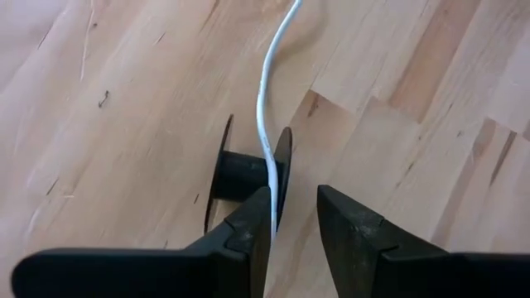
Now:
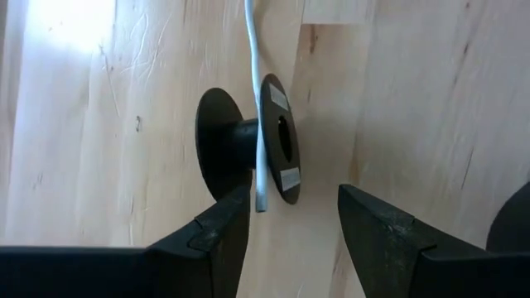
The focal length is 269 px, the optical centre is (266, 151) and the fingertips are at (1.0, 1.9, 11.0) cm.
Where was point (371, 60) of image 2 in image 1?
[349, 144]
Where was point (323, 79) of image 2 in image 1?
[309, 141]
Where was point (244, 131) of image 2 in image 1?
[249, 165]
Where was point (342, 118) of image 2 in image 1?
[314, 179]
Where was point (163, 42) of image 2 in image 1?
[172, 33]
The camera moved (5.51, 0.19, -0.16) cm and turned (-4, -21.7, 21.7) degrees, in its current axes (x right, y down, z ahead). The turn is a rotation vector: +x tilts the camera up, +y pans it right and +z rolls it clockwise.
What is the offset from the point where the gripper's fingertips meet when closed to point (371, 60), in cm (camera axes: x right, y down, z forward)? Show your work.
Same point in image 1: (349, 144)
Lens distortion: small
Corrected for the turn = (349, 144) rotated by (4, 21.7, -21.7) degrees = (466, 62)
Parallax in x = 466 - 371 = 95 px
Pixels from centre = 466 - 266 = 200 px
Depth = (focal length * move right - pixels from centre * move ahead) / parallax = (269 * 5.51 - 200 * (-0.16)) / 95 = (1482.19 - (-32)) / 95 = 1514.19 / 95 = 15.9 cm
Right of the camera = (x - centre x) * depth / focal length = (371 - 266) * 15.9 / 269 = 6.2 cm
Down from the camera = (y - centre y) * depth / focal length = (60 - 151) * 15.9 / 269 = -5.4 cm
From the fingertips = (right, down, depth) - fingertips = (6.2, -5.4, 15.9) - (1.0, 1.9, 11.0) = (5.2, -7.3, 4.9) cm
Would closing now pinch that exact spot? no
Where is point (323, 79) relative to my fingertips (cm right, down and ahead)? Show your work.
Same point in image 1: (309, 141)
Lens distortion: small
Corrected for the turn = (309, 141) rotated by (4, 21.7, -21.7) degrees = (412, 81)
Parallax in x = 412 - 323 = 89 px
Pixels from centre = 412 - 266 = 146 px
Depth = (focal length * move right - pixels from centre * move ahead) / parallax = (269 * 5.51 - 146 * (-0.16)) / 89 = (1482.19 - (-23.36)) / 89 = 1505.55 / 89 = 16.9 cm
Right of the camera = (x - centre x) * depth / focal length = (323 - 266) * 16.9 / 269 = 3.6 cm
Down from the camera = (y - centre y) * depth / focal length = (79 - 151) * 16.9 / 269 = -4.5 cm
From the fingertips = (right, down, depth) - fingertips = (3.6, -4.5, 16.9) - (1.0, 1.9, 11.0) = (2.6, -6.4, 5.9) cm
Would closing now pinch that exact spot? no
